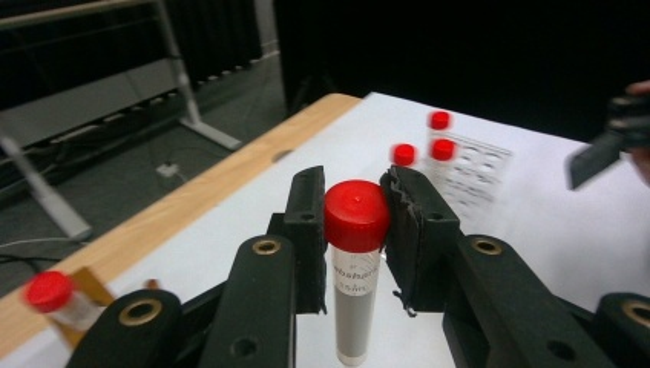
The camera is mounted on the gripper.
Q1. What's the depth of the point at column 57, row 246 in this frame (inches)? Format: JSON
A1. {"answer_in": 47.7}

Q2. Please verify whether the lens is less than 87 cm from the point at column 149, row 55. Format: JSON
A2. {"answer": false}

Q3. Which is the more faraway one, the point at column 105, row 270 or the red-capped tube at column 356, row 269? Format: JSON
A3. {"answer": "point at column 105, row 270"}

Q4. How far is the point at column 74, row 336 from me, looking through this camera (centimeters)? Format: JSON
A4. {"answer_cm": 20.4}

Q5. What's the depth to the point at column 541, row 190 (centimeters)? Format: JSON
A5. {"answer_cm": 41.6}

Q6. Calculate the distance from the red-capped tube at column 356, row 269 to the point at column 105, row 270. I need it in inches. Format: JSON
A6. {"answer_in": 15.1}

